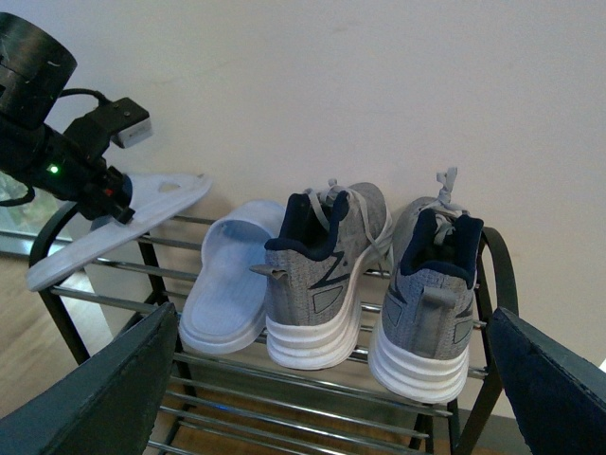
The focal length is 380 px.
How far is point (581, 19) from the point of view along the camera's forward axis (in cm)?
36.3

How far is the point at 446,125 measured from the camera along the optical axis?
1.420ft

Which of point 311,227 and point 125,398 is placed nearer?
point 125,398

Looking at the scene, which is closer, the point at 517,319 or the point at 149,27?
the point at 517,319

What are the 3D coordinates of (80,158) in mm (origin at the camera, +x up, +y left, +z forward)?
(67, 201, 339)

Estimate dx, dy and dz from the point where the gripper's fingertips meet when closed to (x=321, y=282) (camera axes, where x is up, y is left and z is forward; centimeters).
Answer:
(-1.7, -0.7, 20.1)

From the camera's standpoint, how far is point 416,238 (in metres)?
0.32

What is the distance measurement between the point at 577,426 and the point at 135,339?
3.55 inches

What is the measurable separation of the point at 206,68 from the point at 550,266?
512mm

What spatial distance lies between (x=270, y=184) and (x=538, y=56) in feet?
1.10

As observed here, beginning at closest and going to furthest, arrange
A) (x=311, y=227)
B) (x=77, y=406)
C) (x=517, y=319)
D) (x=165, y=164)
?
1. (x=77, y=406)
2. (x=517, y=319)
3. (x=311, y=227)
4. (x=165, y=164)

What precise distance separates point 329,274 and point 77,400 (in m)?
0.25

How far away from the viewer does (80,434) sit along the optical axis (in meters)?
0.06

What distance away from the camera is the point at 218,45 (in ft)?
1.44

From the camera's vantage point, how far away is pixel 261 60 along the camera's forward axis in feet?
1.44

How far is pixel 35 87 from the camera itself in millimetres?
286

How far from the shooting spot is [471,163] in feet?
1.47

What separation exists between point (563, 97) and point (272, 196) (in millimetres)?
357

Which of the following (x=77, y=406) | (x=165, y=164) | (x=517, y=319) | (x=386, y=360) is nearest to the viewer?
(x=77, y=406)

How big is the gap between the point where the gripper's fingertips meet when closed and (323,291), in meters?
0.21

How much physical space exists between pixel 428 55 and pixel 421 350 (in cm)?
30.5

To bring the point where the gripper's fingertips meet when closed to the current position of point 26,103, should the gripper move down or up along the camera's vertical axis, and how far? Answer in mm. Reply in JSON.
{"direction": "up", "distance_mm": 120}

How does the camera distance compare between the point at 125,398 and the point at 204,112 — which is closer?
the point at 125,398

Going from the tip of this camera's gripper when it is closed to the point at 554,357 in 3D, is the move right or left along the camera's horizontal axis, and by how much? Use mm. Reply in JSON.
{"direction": "right", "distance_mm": 44}

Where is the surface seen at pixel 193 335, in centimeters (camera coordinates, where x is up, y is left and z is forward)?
(-9.5, 10.2, 34.9)

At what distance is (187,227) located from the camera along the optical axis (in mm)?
583

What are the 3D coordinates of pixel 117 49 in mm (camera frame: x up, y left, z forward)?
(227, 230, 464)
